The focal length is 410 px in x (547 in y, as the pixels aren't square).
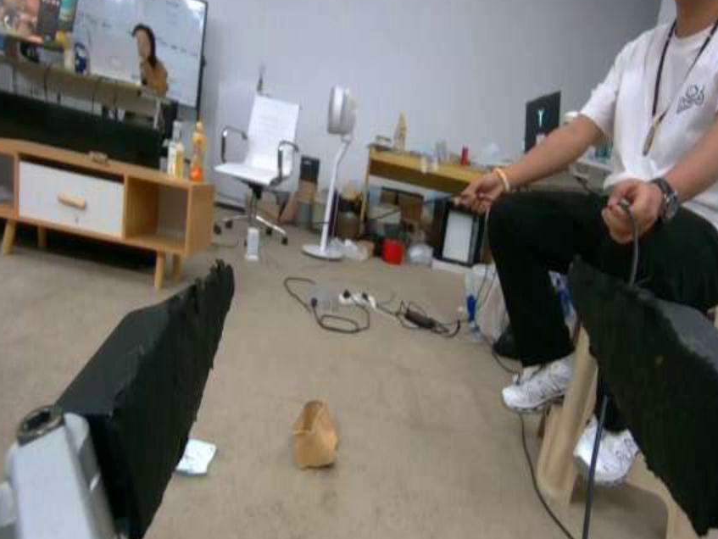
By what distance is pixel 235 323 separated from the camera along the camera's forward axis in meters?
1.734

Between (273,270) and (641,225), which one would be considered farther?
(273,270)

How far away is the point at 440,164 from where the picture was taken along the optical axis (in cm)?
393.6

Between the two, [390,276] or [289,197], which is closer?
[390,276]

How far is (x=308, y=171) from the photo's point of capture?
14.240 feet

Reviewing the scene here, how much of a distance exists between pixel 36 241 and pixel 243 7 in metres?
3.195

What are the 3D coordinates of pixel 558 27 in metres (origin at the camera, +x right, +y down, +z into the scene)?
(2.266, -2.058, 4.619)

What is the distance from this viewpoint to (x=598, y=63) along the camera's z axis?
4645mm

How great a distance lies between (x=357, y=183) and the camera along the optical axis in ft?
14.276

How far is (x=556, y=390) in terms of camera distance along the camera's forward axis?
115.8 cm

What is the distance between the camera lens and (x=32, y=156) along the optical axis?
72.11 inches

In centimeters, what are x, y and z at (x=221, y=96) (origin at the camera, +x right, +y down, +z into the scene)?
(-152.0, -145.3, 467.6)

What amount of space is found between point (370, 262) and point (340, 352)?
1.783 metres

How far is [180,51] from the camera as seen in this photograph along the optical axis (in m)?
4.508

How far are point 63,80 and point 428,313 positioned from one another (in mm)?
2812

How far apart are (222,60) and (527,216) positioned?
4.324m

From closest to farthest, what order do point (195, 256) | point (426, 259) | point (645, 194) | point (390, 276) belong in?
point (645, 194) → point (195, 256) → point (390, 276) → point (426, 259)

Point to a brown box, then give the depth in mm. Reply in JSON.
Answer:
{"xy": [314, 433], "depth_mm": 1004}
